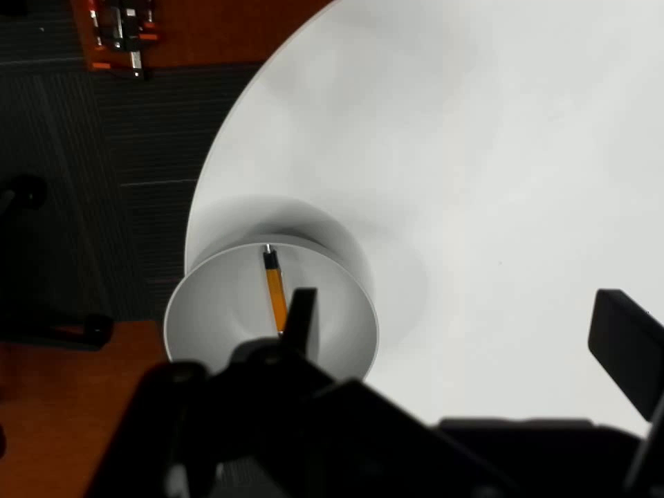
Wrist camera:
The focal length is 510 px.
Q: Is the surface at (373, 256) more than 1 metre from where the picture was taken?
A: No.
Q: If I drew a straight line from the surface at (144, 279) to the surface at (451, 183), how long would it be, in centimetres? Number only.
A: 103.2
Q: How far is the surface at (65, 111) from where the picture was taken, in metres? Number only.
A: 1.121
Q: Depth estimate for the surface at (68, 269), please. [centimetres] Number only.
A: 127.2
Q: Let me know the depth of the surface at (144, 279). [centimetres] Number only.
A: 128.3
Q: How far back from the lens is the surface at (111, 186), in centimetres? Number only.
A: 118.9
